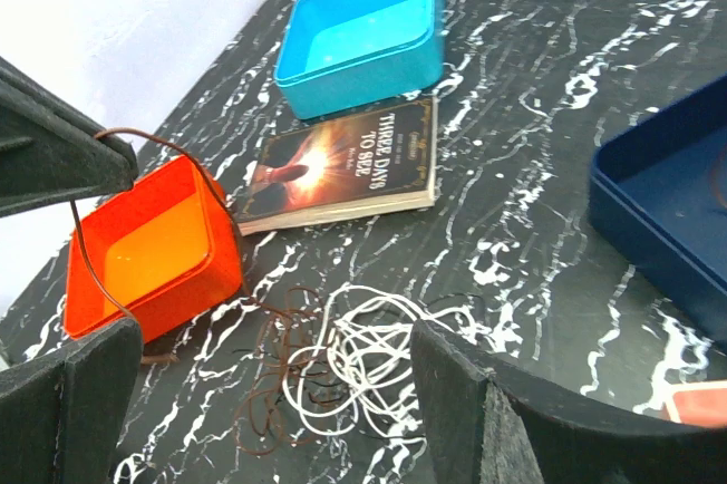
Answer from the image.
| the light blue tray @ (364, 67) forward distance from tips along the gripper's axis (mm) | 419 |
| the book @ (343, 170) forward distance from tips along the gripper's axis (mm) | 318 |
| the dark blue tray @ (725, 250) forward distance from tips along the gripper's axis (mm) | 125 |
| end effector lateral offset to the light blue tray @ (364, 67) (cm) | right by 8.5 |
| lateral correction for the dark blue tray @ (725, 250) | right |
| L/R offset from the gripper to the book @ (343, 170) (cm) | right by 6.0 |
